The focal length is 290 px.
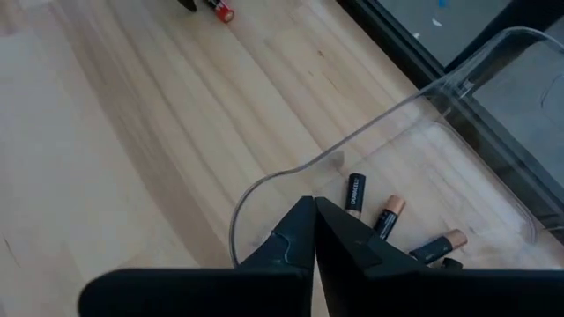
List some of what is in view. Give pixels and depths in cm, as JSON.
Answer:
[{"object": "tray", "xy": [458, 84], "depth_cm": 27.3}]

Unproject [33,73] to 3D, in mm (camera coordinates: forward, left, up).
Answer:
(253, 223, 77)

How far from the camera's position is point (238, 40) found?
294 mm

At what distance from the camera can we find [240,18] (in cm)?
30.5

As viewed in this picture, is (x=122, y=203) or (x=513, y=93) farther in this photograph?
(x=513, y=93)

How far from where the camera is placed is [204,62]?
0.279m

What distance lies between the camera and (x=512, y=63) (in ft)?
0.796

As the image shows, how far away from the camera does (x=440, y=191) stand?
25.6 cm

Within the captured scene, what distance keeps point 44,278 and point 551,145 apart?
423 millimetres

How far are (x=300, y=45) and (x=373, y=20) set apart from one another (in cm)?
8.4

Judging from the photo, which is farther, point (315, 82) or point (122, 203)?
point (315, 82)

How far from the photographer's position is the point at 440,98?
0.286 meters

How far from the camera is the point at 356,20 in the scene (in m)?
0.321

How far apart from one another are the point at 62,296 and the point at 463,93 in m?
0.369

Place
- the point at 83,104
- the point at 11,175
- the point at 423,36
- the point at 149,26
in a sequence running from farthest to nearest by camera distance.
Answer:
1. the point at 423,36
2. the point at 149,26
3. the point at 83,104
4. the point at 11,175

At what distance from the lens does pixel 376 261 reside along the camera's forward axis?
0.198 feet

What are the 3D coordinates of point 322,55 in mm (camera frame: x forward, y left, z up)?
(299, -41, 110)

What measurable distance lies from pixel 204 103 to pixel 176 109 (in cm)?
2.5
